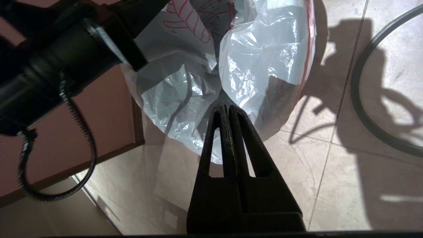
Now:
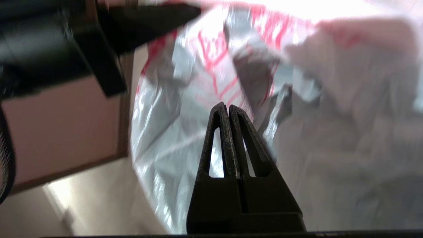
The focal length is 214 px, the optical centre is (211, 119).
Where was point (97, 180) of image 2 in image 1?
[121, 166]
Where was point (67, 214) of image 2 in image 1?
[100, 200]
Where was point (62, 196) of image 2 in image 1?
[92, 186]
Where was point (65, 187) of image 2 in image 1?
[94, 178]
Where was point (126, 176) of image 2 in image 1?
[145, 160]
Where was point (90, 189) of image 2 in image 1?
[116, 177]
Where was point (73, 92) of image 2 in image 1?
[93, 92]
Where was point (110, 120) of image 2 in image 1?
[126, 113]
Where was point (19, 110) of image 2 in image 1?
[55, 112]
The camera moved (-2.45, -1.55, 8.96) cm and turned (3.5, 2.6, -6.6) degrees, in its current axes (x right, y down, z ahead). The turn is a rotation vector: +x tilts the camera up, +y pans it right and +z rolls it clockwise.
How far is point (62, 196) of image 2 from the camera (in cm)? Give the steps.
Same point in image 1: (92, 186)
Lens distortion: small
With the camera's turn undone = (92, 186) rotated by (-3.5, -2.6, 6.6) degrees = (68, 187)
Disparity in y = 187 − 196 = -9 px, too small to triangulate
Estimated depth ≈ 105.6 cm
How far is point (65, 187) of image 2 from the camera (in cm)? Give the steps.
Same point in image 1: (94, 178)
Lens distortion: small
With the camera's turn undone = (94, 178) rotated by (-3.5, -2.6, 6.6) degrees = (72, 179)
Disparity in y = 179 − 187 = -8 px, too small to triangulate
Estimated depth ≈ 101.5 cm
